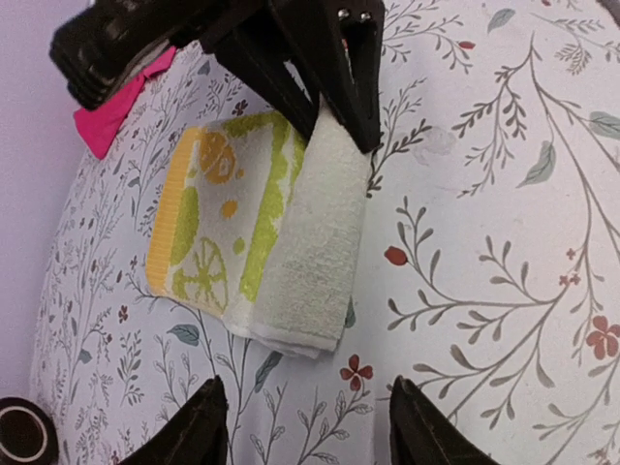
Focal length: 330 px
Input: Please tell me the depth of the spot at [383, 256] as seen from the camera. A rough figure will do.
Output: 146 mm or so.
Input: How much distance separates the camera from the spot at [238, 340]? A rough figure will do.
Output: Somewhere near 171 mm.
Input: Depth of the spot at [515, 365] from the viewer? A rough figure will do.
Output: It's 100 mm away.
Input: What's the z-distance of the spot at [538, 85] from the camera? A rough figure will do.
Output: That's 128 mm.
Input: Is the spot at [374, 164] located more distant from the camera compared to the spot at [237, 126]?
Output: No.
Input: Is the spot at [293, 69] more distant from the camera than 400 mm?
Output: No.
